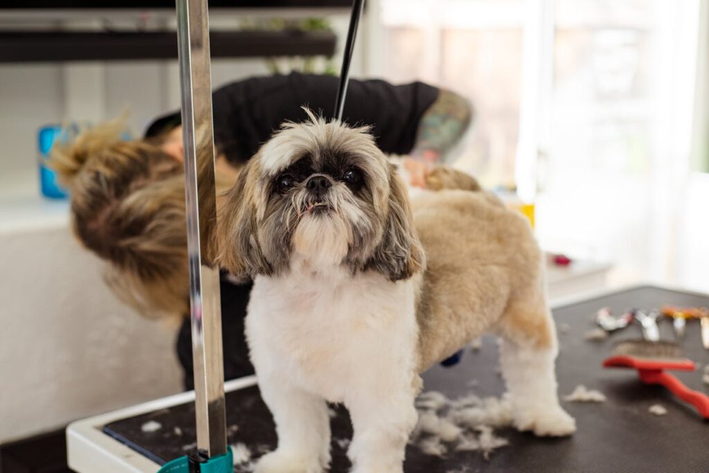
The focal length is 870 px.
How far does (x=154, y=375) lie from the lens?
105 inches

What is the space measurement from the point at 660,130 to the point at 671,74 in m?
0.28

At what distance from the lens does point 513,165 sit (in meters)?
4.26

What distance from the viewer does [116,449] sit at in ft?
3.64

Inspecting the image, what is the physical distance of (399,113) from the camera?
1160 mm

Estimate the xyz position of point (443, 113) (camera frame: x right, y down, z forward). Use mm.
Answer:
(122, -169, 1200)

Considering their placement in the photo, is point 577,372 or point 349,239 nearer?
point 349,239

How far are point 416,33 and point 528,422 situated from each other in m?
3.10

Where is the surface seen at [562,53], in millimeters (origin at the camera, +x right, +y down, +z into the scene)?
(1005, -883, 4219)

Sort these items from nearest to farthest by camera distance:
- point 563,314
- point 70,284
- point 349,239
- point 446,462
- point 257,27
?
point 349,239, point 446,462, point 563,314, point 70,284, point 257,27

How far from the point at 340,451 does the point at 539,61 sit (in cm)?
340

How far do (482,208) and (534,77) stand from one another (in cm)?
334

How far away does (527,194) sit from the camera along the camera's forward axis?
14.1 ft

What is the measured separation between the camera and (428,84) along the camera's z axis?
4.17 feet

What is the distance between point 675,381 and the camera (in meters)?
1.25

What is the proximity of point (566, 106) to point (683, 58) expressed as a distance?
0.63 metres

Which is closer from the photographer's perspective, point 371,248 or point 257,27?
point 371,248

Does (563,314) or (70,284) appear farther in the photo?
(70,284)

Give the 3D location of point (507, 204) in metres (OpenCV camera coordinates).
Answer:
(0.19, -0.04, 1.06)

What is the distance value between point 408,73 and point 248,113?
8.90 feet

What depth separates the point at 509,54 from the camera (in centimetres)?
415

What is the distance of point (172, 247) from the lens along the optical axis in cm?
152

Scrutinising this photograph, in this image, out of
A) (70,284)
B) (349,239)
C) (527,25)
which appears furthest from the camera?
(527,25)
